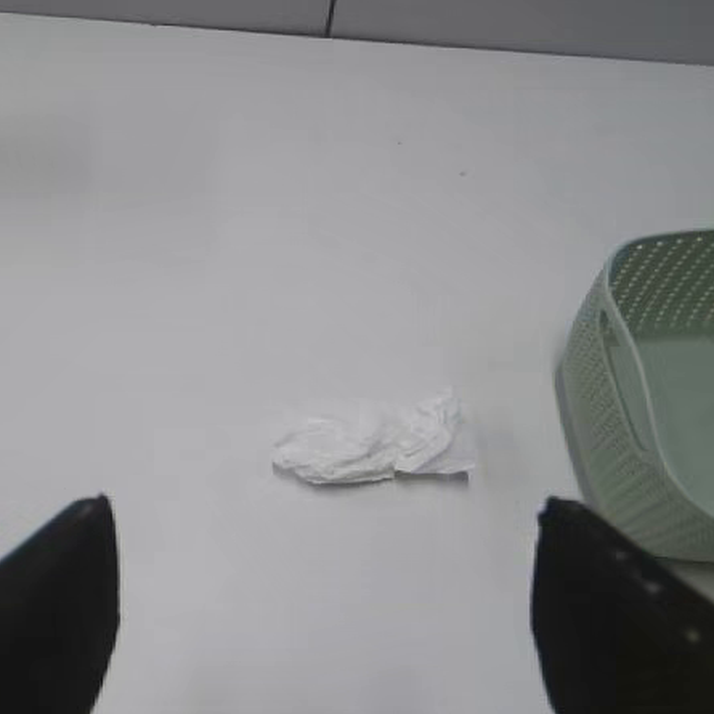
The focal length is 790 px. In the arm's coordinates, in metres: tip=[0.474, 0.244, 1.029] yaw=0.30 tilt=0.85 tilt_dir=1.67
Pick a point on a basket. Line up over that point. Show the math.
Basket: pixel (690, 365)
Going straight down, the gripper lands at: (182, 687)
Error right in the picture: about 0.280 m
Error up in the picture: about 0.182 m
Picture right, in the arm's axes = (cos(yaw), sin(yaw)) = (cos(0.30), sin(0.30)) = (0.955, 0.296)
Picture up, in the arm's axes = (-sin(yaw), cos(yaw)) = (-0.296, 0.955)
Move = error right * picture right + error up * picture up = 0.280 * (0.955, 0.296) + 0.182 * (-0.296, 0.955) = (0.214, 0.257) m
Goal = tip + move = (0.474, 0.244) + (0.214, 0.257) = (0.688, 0.501) m
Distance to move = sqrt(0.214^2 + 0.257^2) = 0.334 m
Lined up before the move (within 0.02 m)? 0.334 >= 0.02, so no
